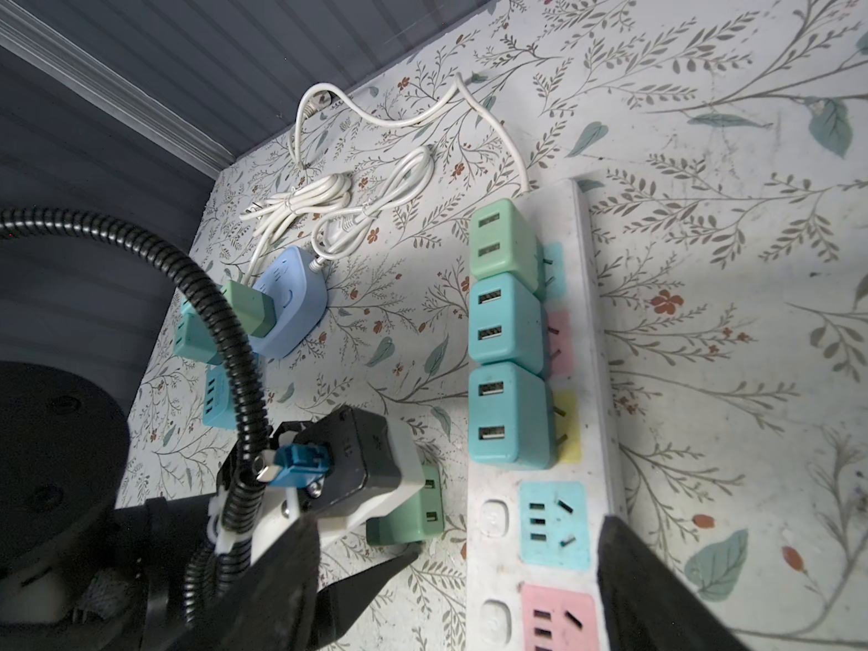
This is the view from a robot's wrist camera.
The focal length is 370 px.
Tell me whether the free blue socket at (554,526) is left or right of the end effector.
right

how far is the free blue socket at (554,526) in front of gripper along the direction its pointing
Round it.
0.06 m

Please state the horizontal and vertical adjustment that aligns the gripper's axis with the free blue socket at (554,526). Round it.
right: 0.05 m and down: 0.07 m

